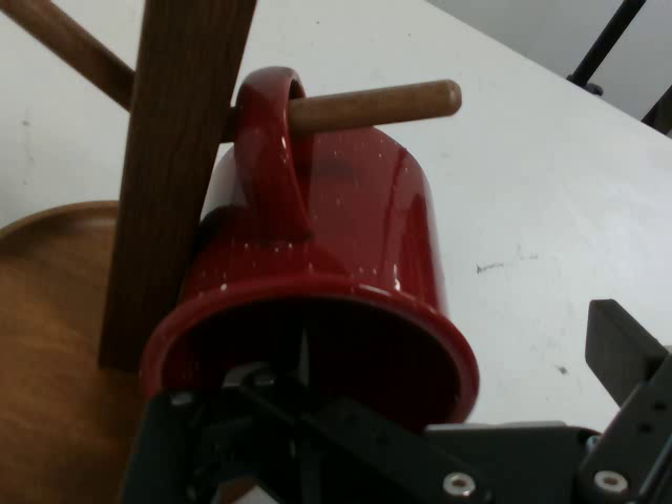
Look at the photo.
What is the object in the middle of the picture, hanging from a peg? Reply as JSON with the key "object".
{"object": "mug"}
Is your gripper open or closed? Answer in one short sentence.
My gripper is open.
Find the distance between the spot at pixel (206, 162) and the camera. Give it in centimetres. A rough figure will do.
About 17cm.
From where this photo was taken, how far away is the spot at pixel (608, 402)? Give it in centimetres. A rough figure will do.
About 34cm.
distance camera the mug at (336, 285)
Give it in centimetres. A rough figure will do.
About 16cm.
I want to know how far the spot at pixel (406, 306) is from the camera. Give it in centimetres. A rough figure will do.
About 16cm.
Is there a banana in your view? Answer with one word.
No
